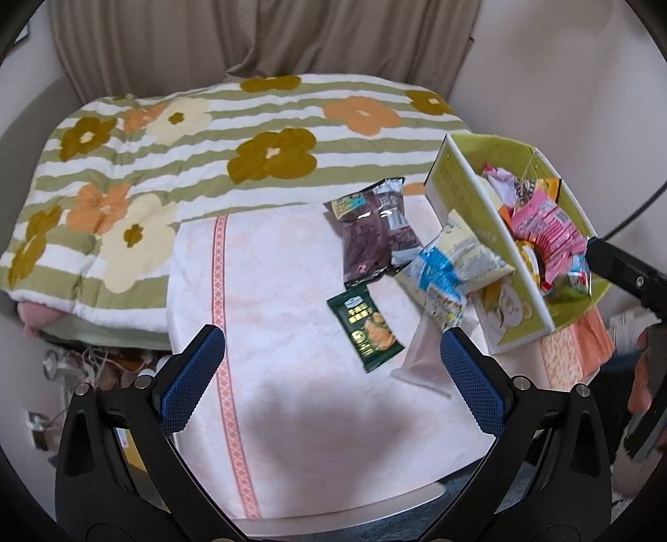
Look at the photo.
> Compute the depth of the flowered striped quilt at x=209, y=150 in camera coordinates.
Looks like 690 mm.
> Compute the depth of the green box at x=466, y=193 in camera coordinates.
Looks like 305 mm.
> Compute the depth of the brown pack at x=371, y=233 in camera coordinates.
Looks like 308 mm.
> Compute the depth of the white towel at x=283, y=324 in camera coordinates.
Looks like 293 mm.
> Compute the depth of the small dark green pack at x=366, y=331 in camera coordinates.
Looks like 290 mm.
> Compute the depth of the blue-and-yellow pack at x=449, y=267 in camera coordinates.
Looks like 253 mm.
